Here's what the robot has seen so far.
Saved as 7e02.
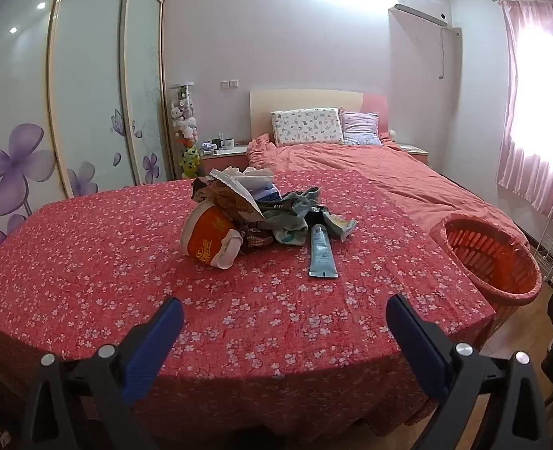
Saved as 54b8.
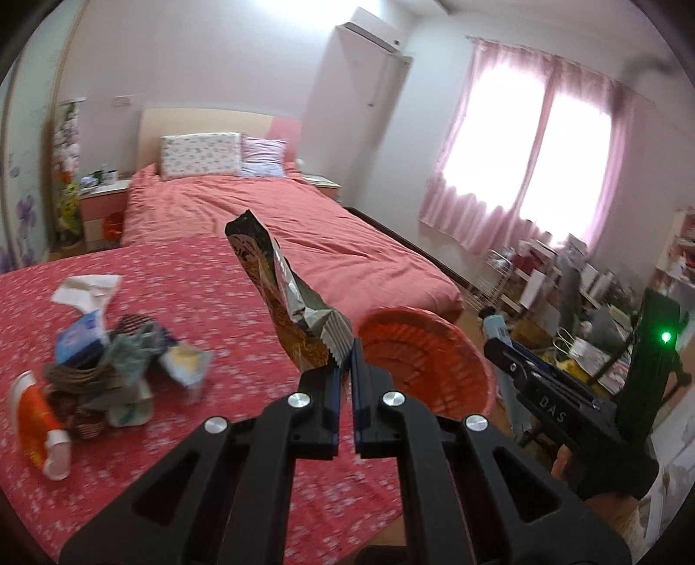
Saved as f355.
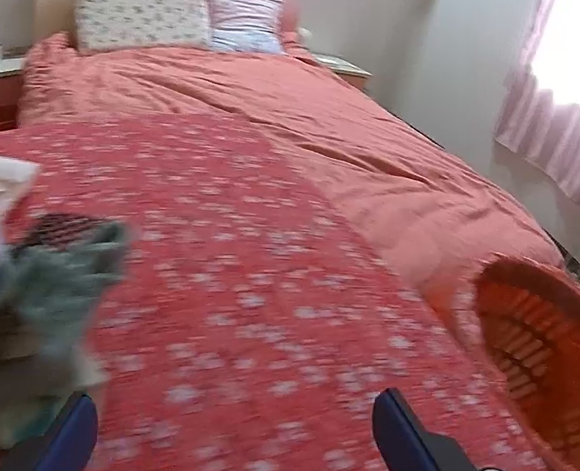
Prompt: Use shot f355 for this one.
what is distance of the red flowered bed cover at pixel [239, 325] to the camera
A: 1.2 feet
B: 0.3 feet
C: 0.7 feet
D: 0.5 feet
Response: C

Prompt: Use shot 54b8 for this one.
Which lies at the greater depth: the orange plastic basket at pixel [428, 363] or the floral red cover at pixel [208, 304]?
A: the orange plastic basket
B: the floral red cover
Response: A

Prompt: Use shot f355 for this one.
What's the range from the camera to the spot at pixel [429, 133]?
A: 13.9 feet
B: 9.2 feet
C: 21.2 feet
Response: B

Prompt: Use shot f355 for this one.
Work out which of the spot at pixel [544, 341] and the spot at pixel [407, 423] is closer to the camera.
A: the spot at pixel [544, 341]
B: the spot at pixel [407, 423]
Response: B

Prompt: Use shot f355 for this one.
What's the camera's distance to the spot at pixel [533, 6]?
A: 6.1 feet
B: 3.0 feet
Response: A

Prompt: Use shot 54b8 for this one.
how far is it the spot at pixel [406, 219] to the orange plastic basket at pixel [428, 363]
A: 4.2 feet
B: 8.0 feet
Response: B

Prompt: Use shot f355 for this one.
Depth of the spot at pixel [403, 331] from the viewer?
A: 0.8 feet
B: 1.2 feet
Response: A

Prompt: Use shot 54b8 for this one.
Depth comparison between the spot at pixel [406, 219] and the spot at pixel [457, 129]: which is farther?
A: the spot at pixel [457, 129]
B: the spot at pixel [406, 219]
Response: B

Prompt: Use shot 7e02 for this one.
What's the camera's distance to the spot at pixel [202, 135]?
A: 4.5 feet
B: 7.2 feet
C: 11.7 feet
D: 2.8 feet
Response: B

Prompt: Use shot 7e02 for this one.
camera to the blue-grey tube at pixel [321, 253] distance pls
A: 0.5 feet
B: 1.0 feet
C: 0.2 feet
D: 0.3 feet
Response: B

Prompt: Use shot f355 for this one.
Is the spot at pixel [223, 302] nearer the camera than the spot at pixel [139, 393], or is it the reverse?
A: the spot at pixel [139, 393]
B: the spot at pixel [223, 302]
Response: A

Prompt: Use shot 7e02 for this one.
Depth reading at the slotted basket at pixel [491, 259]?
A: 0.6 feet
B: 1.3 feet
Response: B

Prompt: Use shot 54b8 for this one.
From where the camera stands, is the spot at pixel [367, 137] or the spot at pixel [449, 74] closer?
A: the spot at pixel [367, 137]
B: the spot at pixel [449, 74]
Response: B

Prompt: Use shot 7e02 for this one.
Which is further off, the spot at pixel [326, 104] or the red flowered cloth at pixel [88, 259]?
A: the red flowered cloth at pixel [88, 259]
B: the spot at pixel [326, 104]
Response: B

